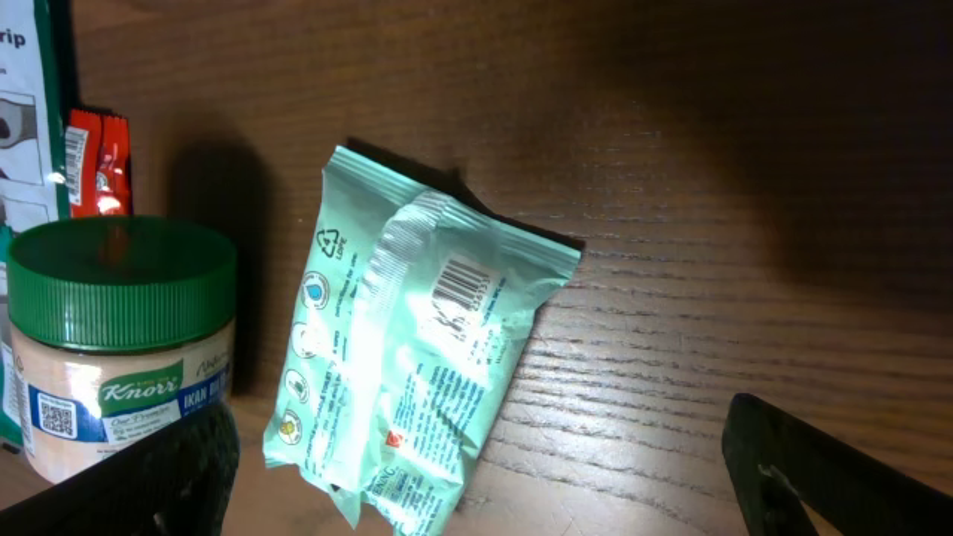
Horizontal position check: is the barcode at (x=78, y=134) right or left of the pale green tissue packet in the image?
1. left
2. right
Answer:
1
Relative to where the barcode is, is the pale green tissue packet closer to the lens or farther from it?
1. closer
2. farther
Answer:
1
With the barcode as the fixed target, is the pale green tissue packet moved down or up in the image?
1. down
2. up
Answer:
2
